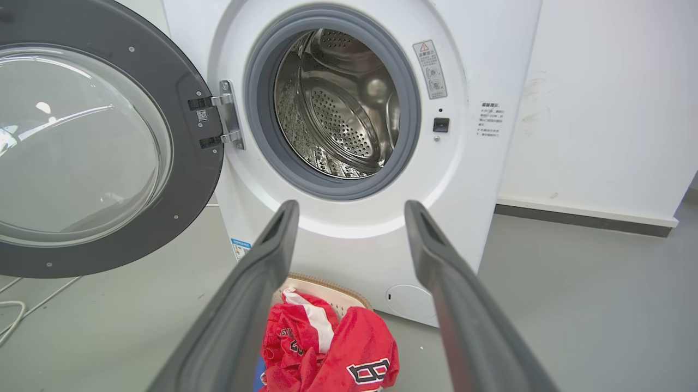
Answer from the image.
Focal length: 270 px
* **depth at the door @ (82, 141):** 39.7 cm
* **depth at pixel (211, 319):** 6.3 cm
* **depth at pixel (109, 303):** 73.2 cm
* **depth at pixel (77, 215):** 43.3 cm
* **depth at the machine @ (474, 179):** 41.3 cm
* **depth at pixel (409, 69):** 39.6 cm
